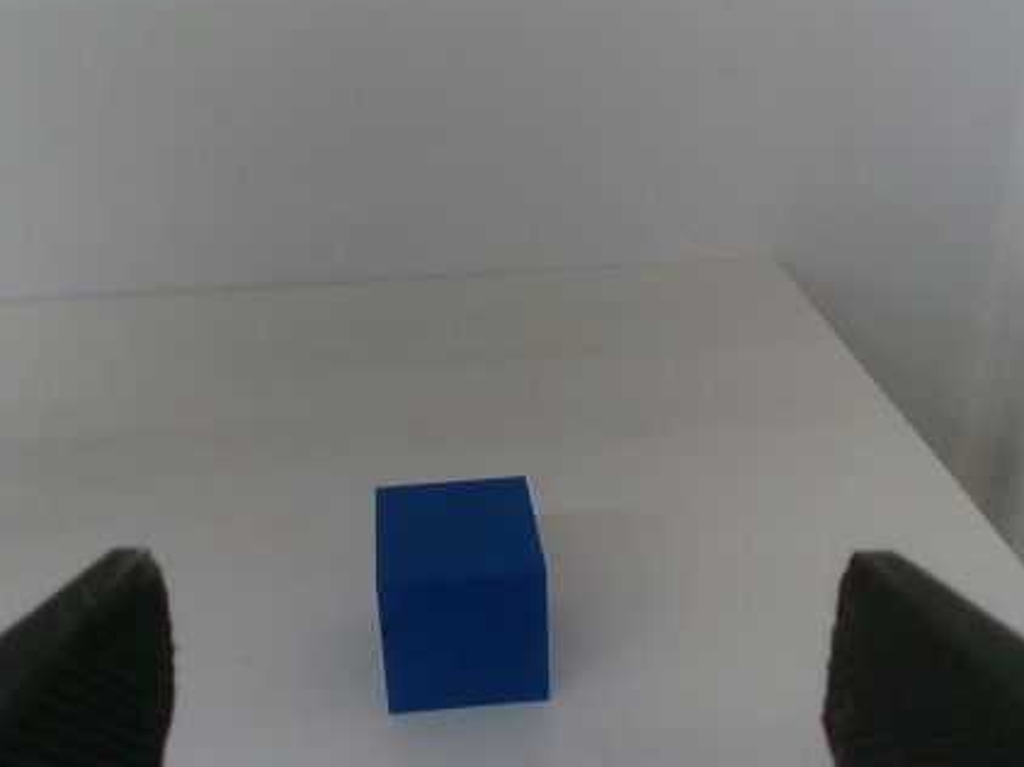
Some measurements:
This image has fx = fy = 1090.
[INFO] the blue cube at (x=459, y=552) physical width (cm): 4.7
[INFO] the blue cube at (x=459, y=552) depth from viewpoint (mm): 324
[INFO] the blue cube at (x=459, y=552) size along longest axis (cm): 6.7
